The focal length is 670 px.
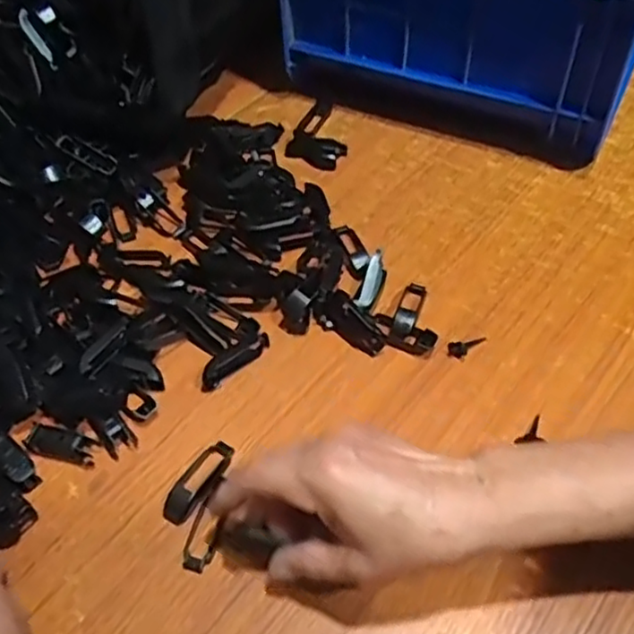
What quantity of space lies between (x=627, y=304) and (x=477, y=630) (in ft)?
0.859

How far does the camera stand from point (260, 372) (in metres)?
0.473

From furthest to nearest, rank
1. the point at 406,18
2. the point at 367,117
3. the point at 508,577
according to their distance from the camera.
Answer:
the point at 367,117
the point at 406,18
the point at 508,577

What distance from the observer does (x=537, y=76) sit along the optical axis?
535 mm

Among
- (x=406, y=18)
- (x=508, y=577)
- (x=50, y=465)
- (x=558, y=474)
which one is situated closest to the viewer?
(x=558, y=474)

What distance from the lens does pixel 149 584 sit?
1.264 feet

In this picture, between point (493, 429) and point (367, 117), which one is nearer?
point (493, 429)

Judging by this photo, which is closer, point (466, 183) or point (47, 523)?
point (47, 523)

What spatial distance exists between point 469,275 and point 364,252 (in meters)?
0.082

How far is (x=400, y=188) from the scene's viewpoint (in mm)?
579

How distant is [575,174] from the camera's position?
1.882ft

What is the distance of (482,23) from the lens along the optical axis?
523mm

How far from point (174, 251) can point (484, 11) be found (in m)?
0.304

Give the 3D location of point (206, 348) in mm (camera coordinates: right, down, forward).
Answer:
(-79, 23, 484)

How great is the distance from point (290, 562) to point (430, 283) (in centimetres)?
24.4

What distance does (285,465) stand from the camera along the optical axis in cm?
33.7

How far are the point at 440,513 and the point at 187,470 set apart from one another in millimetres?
173

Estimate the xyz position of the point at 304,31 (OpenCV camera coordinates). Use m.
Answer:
(-0.011, -0.260, 0.614)

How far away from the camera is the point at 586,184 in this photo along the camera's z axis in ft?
1.865

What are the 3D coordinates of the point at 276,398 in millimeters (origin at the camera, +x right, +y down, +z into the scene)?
(-28, 56, 456)

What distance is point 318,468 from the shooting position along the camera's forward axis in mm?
327

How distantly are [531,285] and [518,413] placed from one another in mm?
111

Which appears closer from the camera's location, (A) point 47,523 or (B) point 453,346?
(A) point 47,523
